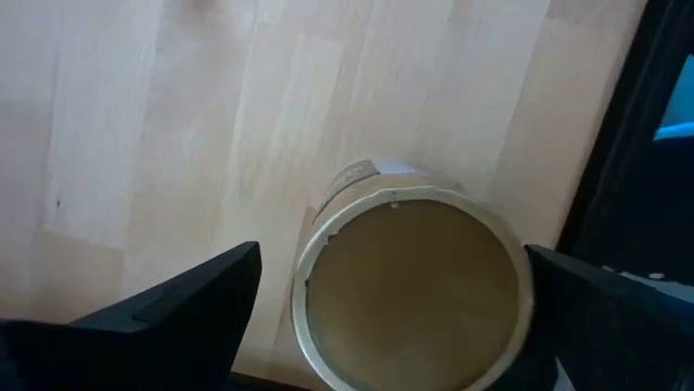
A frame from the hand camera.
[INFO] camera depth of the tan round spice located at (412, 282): 84 mm
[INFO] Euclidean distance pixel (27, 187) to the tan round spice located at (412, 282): 215 mm
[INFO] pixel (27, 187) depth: 186 mm
